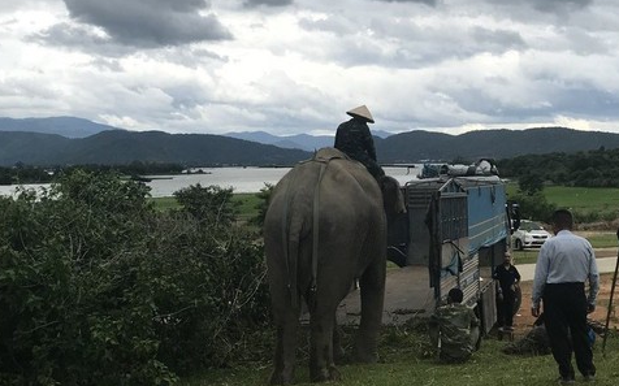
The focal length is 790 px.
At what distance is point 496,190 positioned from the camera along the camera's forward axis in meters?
15.4

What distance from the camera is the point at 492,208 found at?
1494 centimetres

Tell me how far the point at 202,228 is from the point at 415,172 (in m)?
5.77

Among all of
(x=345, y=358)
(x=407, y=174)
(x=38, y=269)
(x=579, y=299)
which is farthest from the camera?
(x=407, y=174)

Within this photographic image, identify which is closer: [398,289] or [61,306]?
[61,306]

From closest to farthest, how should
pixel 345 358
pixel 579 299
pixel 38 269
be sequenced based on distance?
pixel 579 299
pixel 38 269
pixel 345 358

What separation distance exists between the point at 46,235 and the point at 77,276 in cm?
93

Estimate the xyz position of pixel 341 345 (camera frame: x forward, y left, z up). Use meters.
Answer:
(11.53, -0.47, -2.21)

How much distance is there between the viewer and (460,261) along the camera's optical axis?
37.1ft

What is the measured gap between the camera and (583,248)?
25.8ft

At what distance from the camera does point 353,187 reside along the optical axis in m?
9.61

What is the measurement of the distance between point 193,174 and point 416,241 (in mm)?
68180

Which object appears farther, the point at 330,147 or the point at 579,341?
the point at 330,147

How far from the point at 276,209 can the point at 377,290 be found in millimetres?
2463

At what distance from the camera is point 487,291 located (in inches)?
519

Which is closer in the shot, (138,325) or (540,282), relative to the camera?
(540,282)

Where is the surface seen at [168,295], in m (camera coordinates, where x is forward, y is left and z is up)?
(10.28, 1.82, -1.32)

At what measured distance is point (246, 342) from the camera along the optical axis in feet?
37.8

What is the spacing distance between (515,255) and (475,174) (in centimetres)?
1794

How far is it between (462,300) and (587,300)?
9.42 feet

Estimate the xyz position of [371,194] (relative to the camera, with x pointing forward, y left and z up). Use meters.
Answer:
(10.20, -0.80, -0.02)

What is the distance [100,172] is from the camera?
43.3ft

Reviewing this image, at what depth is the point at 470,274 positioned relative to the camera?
39.5ft
